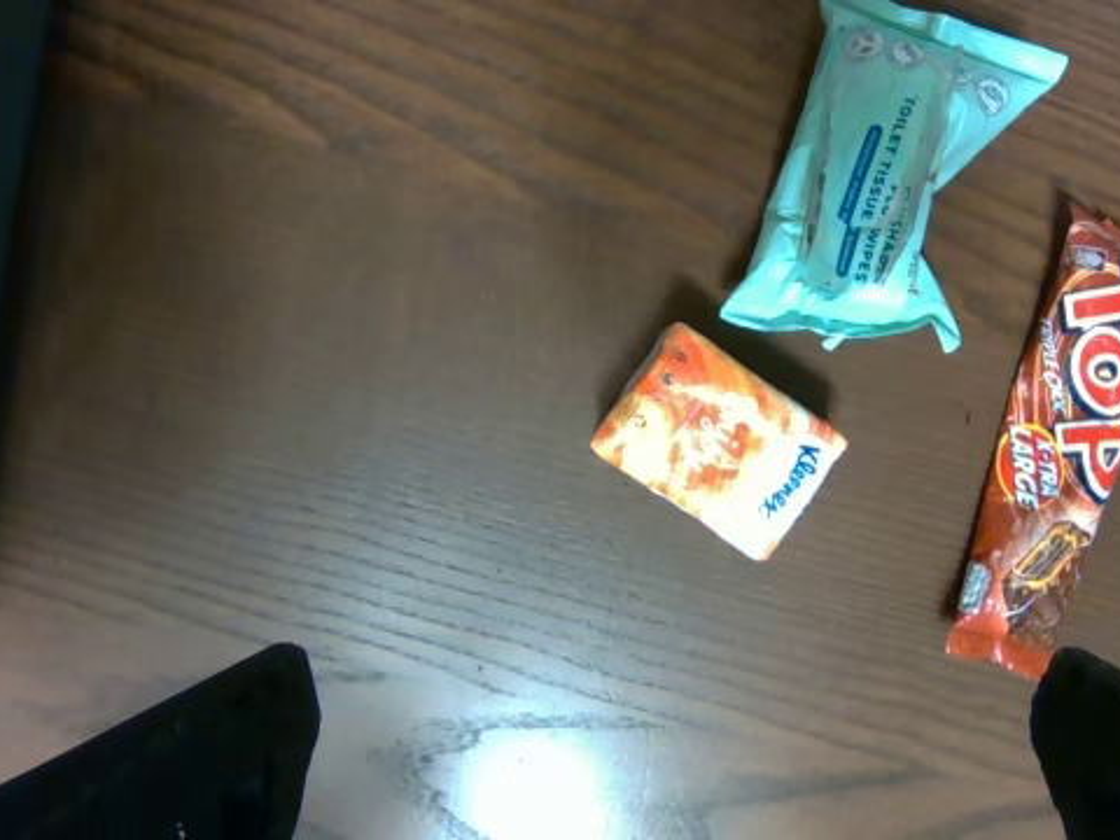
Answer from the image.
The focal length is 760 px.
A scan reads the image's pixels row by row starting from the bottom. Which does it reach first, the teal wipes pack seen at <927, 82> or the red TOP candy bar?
the red TOP candy bar
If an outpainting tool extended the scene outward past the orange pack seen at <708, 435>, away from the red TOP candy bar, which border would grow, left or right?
left
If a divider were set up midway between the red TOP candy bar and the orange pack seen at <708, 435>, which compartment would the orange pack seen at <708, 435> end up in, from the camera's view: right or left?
left
